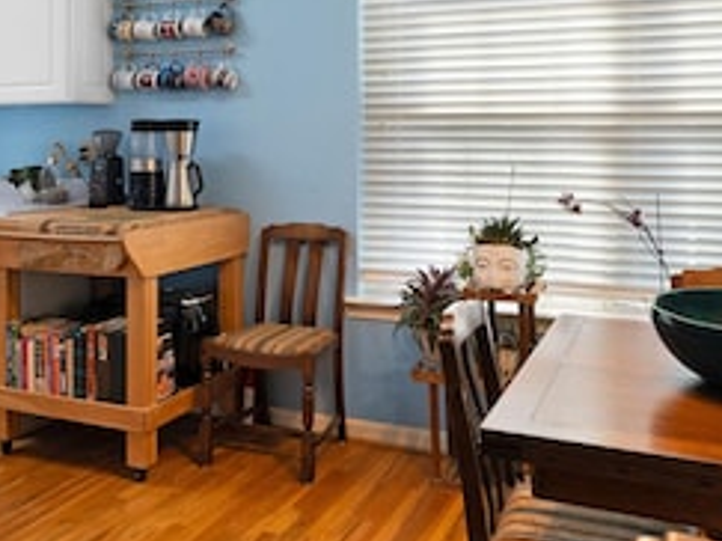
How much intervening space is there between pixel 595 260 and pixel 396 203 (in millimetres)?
770

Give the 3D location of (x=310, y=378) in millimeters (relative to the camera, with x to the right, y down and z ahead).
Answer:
(-189, 368, 3177)

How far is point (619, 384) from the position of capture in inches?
64.2

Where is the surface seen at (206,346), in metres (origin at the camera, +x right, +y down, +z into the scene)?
(-0.58, 0.26, 3.25)

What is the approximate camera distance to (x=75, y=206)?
148 inches

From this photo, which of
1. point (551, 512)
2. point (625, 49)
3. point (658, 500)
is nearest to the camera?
point (658, 500)

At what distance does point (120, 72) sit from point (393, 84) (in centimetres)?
125

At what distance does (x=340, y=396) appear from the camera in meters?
3.48

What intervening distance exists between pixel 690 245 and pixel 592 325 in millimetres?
1223

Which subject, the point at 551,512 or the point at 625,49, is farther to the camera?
the point at 625,49

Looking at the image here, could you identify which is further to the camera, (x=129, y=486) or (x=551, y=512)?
(x=129, y=486)

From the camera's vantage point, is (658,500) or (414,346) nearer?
(658,500)

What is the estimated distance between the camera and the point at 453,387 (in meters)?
1.69

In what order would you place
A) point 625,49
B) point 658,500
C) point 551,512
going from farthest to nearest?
point 625,49 → point 551,512 → point 658,500

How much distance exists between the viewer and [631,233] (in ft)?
10.4

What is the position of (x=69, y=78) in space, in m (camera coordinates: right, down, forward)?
(-1.23, -0.81, 3.52)

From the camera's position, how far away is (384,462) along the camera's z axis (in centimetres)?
336

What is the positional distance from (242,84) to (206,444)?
1427mm

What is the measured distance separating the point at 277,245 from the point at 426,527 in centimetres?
127

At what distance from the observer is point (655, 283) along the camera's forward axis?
317 centimetres

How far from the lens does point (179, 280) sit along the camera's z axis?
12.2ft

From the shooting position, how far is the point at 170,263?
10.4 feet

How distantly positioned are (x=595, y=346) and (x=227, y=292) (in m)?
2.00
